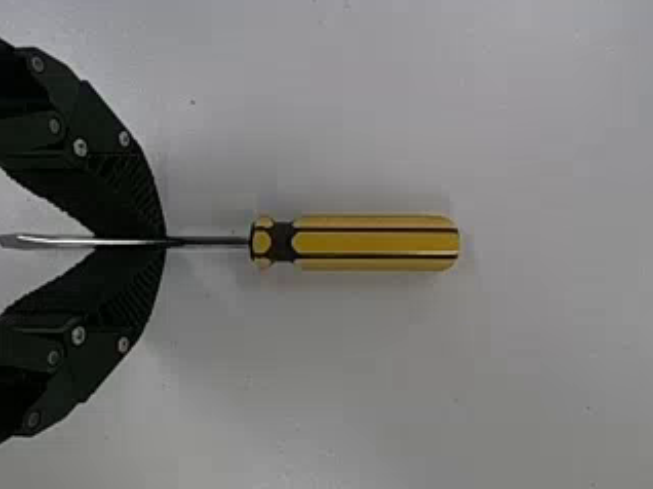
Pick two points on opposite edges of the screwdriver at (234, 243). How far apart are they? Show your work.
True size ≈ 17.9 cm
Edge pixels: (1, 243), (458, 243)
Size in the image = 458 − 1 = 457 px
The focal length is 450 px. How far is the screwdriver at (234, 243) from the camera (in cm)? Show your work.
Depth = focal length × true size / size in the image = 450 × 17.9 / 457 = 17.6 cm
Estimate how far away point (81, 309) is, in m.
0.134
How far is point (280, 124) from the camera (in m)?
0.177
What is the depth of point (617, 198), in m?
0.174
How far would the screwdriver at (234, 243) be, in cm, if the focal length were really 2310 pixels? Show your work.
Depth = focal length × true size / size in the image = 2310 × 17.9 / 457 = 90.5 cm
